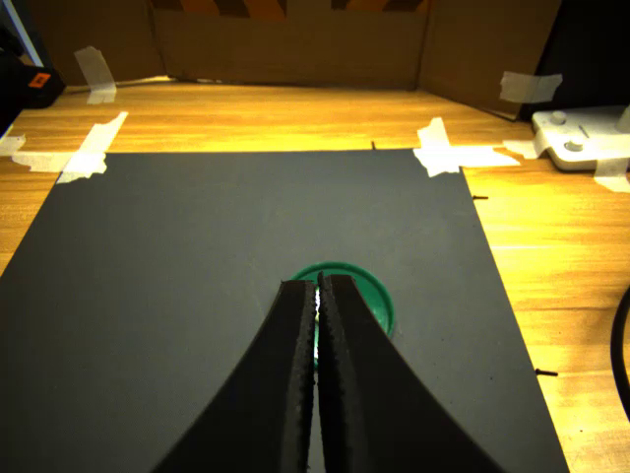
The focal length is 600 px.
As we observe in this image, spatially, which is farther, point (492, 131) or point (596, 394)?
point (492, 131)

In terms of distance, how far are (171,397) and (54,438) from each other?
0.06 m

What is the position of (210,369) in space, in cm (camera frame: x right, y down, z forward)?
(-5.9, 7.4, 33.6)

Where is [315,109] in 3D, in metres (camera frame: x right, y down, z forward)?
(0.000, -0.105, 0.498)

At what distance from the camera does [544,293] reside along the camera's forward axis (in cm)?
36.6

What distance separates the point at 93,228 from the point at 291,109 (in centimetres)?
18.7

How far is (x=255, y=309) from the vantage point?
362mm

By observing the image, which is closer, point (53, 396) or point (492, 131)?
point (53, 396)

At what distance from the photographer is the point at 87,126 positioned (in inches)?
19.34

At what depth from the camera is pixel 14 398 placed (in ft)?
1.08

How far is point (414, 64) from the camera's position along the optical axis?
1.697 ft

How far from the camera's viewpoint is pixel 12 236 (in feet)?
1.36

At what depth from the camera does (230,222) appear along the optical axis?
1.352 ft

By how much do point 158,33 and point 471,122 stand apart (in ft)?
0.90

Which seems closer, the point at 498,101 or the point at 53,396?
the point at 53,396

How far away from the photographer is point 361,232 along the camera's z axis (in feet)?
1.32

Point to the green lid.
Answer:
(367, 295)

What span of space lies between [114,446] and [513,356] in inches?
8.61
